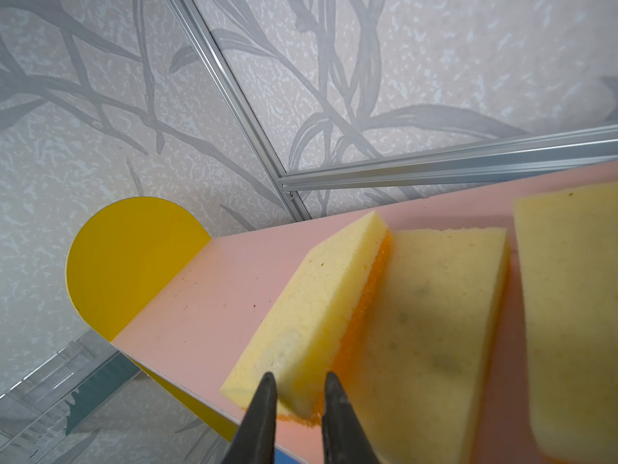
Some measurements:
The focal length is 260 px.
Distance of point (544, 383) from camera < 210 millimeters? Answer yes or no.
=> Yes.
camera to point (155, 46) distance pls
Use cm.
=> 47.7 centimeters.
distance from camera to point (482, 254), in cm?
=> 13.5 centimeters.
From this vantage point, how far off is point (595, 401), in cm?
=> 7.8 centimeters.
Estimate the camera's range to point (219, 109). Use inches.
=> 21.8 inches.
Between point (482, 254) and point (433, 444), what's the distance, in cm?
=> 8.4 centimeters.
